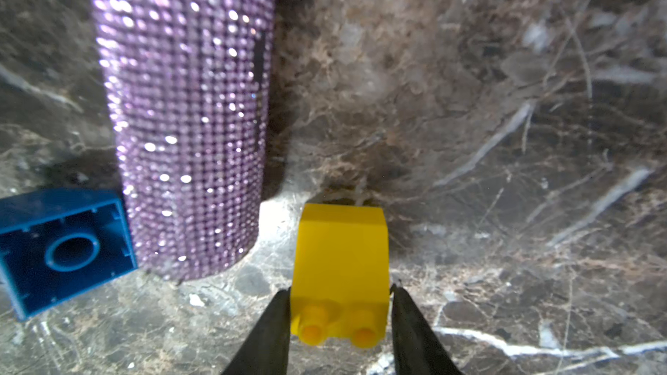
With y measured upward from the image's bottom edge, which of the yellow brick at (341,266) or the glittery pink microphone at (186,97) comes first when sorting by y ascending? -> The yellow brick
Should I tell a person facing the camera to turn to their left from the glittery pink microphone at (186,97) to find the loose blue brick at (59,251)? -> No
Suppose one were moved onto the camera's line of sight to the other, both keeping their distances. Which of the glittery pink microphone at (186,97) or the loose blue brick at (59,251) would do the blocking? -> The glittery pink microphone
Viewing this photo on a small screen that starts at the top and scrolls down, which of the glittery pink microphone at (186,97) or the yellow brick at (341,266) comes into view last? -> The yellow brick
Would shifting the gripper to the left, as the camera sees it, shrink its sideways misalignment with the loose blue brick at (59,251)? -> Yes
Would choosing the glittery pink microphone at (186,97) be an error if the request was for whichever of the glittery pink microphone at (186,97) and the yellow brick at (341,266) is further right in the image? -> Yes
